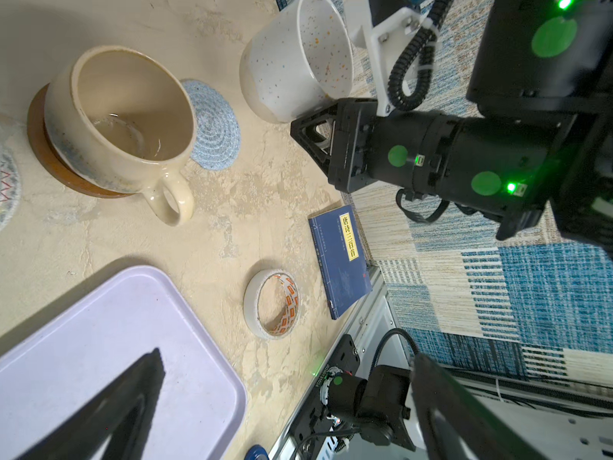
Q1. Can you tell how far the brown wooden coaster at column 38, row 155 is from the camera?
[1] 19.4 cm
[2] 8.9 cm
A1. 1

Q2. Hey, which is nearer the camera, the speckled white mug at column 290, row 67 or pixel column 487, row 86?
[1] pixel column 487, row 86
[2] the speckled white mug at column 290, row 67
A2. 1

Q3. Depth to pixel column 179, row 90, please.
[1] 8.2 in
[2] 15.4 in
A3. 1

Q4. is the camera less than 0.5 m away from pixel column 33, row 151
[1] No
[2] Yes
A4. 2

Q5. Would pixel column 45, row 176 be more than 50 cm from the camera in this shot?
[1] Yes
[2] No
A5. 2

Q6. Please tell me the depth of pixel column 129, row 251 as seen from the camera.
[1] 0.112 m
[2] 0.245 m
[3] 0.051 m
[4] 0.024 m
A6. 2

